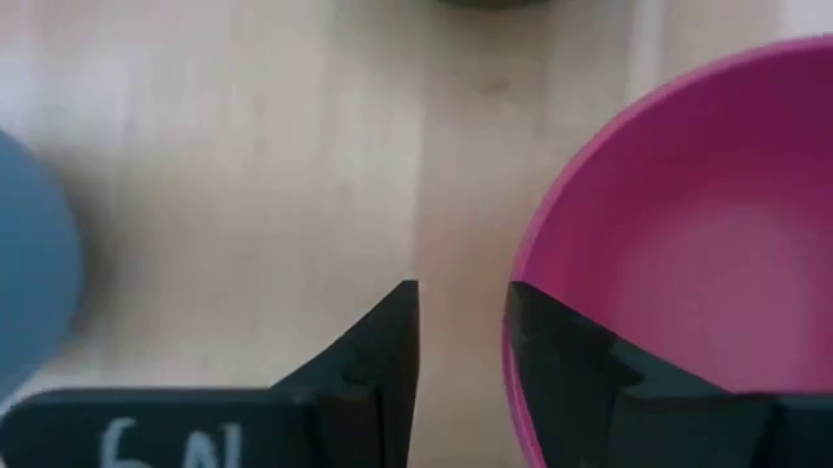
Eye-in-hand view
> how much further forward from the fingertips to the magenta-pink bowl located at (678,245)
1.5 inches more.
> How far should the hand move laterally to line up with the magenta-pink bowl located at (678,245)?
About 3.2 inches right, I think.
